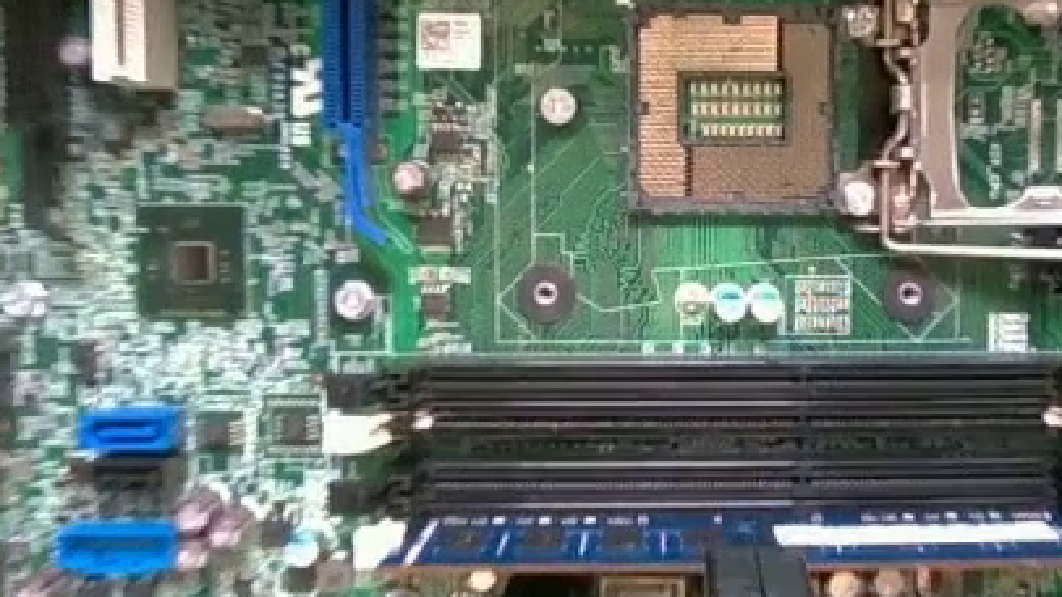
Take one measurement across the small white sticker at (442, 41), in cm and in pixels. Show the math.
Actual size ≈ 1.3 cm
Endpoints: (417, 41), (482, 41)
Apparent size = 482 - 417 = 65 px
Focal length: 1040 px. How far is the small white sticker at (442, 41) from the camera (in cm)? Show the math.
Depth = focal length * actual size / apparent size = 1040 * 1.3 / 65 = 20.8 cm
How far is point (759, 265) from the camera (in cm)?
21.5
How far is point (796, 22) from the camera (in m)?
0.211
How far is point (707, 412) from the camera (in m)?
0.210
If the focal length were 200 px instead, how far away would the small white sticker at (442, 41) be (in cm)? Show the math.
Depth = focal length * actual size / apparent size = 200 * 1.3 / 65 = 4.0 cm
